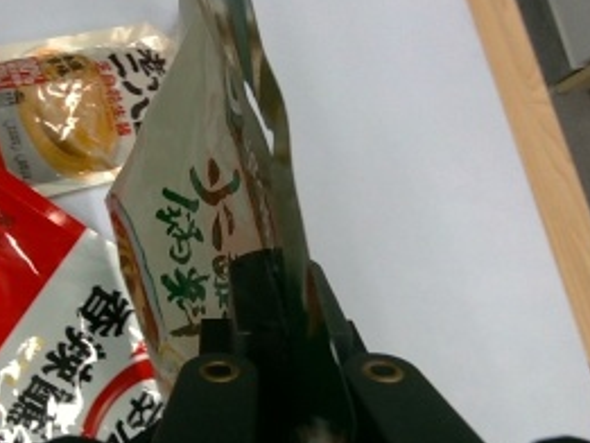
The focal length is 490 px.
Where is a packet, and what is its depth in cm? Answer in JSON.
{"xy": [44, 98], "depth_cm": 26.5}
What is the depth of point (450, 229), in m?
0.355
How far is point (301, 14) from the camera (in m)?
0.354
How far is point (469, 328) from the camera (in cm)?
34.3
